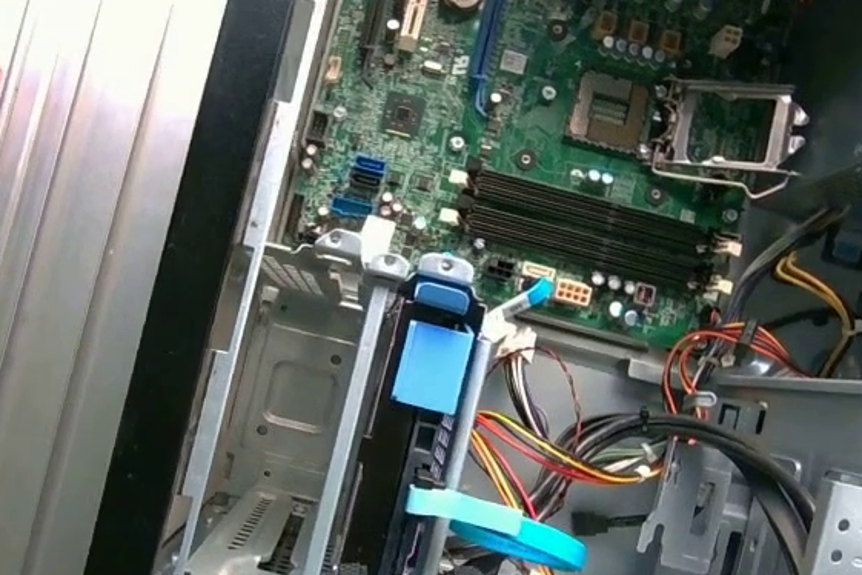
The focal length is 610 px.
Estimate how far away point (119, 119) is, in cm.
34.7
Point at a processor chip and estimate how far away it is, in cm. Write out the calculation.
Position in the image: (609, 117)
Edges: (575, 103), (646, 121)
Size in pixels = √((646 − 575)² + (121 − 103)²) = 73 px
Physical size ≈ 4.1 cm
Distance from the camera = focal length × physical size / size in pixels = 610 × 4.1 / 73 = 34.3 cm
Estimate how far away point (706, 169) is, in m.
0.329
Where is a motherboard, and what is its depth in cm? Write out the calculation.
Position in the image: (567, 132)
Edges: (298, 163), (779, 163)
Size in pixels = 779 − 298 = 481 px
Physical size ≈ 25.1 cm
Distance from the camera = focal length × physical size / size in pixels = 610 × 25.1 / 481 = 31.8 cm
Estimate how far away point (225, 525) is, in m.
0.260
